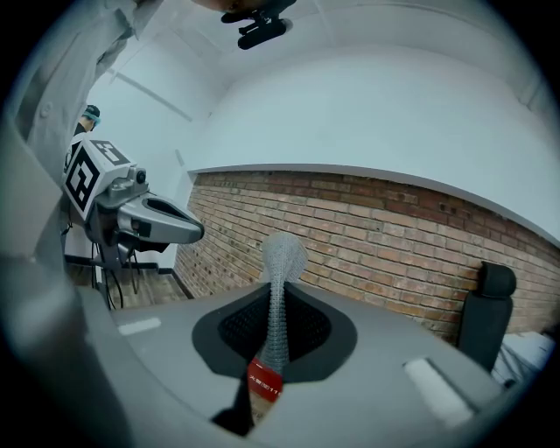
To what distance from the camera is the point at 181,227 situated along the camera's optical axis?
136 millimetres

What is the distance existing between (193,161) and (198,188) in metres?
0.355

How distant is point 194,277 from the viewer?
117.4cm

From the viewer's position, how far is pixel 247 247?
915 mm

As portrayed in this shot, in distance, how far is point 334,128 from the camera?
0.612 m

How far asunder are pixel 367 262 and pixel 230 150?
1.270 meters

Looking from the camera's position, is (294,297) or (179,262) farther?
(179,262)

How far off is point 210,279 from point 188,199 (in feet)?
3.688

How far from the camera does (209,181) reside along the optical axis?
4.462 ft

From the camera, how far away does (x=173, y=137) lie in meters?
1.242

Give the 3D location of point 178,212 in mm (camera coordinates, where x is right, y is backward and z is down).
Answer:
(-155, -171, -11)

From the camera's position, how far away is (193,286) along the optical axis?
116.4 centimetres

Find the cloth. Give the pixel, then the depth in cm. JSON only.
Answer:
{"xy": [281, 285], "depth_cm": 9.5}

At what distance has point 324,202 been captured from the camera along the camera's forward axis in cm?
72.1

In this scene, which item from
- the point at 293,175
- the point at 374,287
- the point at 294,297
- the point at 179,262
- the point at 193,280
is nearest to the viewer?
the point at 294,297

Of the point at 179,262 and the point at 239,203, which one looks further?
the point at 179,262

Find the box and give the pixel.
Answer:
(264,384)

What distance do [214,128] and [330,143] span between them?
1.483 meters

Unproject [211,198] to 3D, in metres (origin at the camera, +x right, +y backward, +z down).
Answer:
(-0.726, -1.268, -0.222)
